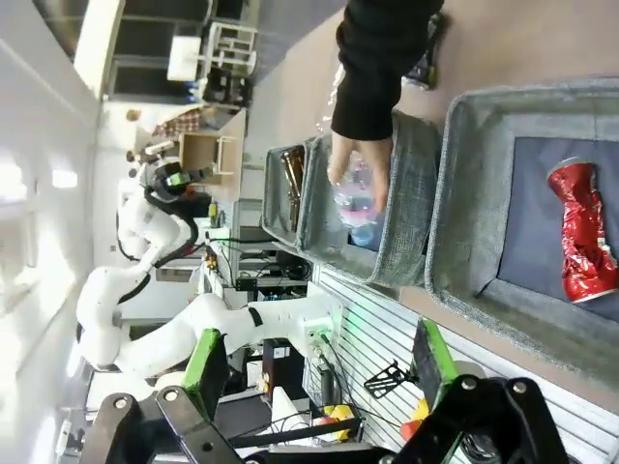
From the camera, how far is the grey basket at pixel column 455, row 185?

0.35 meters

Please report the distance between the lens and the crushed red can at pixel column 582, row 233.

0.24 meters

How much depth separates the spot at pixel column 30, row 161 from the spot at pixel column 254, row 81?

1.81 meters

What's the range from the camera to the spot at pixel column 42, row 253?

2.87 meters

Give me the depth of the spot at pixel column 51, row 381.

2.73 meters

Where along the depth axis is the spot at pixel column 523, row 280, counting from the camera?

0.33 meters

What distance is the spot at pixel column 434, row 215 from the camera at?

0.35 meters

